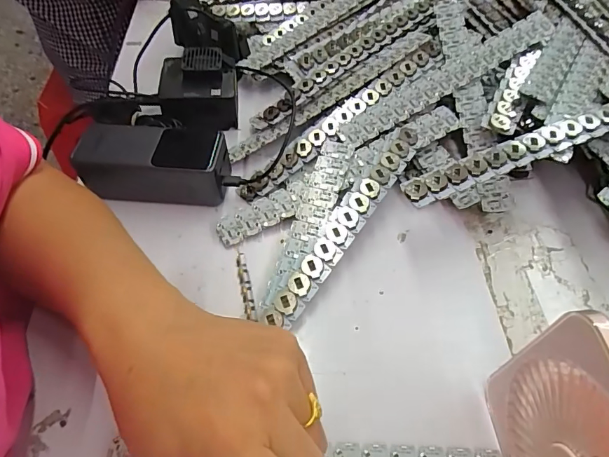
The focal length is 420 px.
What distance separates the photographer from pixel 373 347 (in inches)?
12.62

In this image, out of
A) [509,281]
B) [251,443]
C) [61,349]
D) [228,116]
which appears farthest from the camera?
[228,116]

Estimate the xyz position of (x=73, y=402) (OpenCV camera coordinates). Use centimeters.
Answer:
(-16.2, 12.2, 29.6)

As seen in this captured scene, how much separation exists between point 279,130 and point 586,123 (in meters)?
0.275

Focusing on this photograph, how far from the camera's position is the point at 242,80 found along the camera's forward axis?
50.7cm

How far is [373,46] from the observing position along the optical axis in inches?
18.30

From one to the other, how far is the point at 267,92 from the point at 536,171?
304 mm

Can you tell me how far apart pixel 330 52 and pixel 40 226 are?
1.126 feet

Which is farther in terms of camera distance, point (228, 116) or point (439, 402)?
point (228, 116)

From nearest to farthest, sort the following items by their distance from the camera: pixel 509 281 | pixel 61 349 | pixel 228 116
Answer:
pixel 61 349 → pixel 509 281 → pixel 228 116

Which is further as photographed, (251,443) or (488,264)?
(488,264)

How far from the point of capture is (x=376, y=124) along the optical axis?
41.2 centimetres

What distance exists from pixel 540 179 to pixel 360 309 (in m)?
0.235

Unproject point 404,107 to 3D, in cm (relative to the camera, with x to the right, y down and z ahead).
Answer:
(9.8, -11.9, 41.6)

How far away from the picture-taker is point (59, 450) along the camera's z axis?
27.9cm

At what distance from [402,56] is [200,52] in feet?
0.704

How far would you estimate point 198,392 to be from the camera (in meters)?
0.172

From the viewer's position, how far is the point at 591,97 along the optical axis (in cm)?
38.5

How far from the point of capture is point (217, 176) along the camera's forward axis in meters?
0.379

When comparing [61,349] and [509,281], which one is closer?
[61,349]

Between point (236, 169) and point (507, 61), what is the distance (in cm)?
29.7

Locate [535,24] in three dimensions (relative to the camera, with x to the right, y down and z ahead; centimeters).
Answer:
(23.7, -21.0, 43.1)

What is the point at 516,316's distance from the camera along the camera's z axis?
333 millimetres
